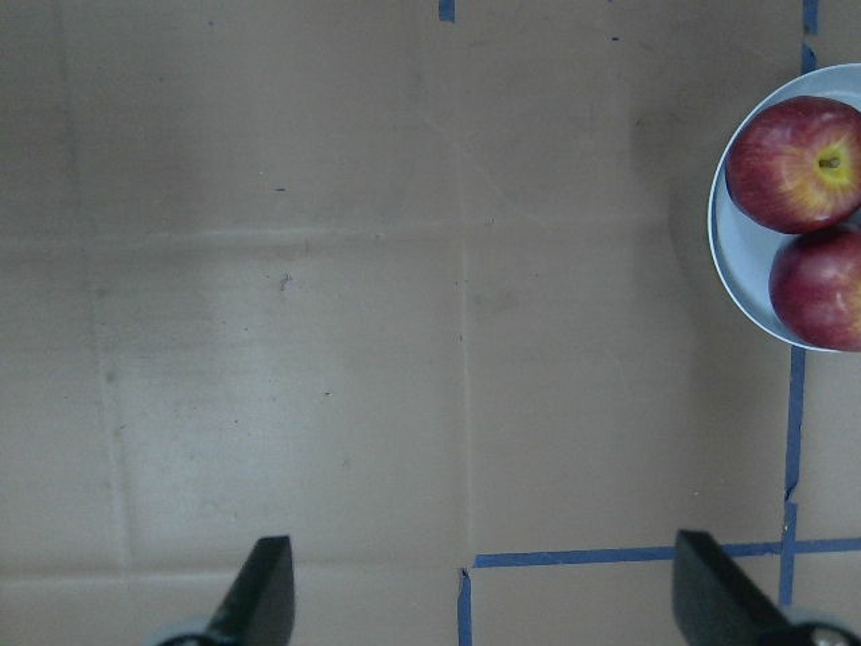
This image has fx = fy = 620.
> Is the claim 'the plate at column 743, row 245 is not on the right side of the photo' correct?
no
> Should someone behind the camera, looking the same way, grab the apple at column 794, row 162 with their left or right hand to avoid reaching across their body?
right
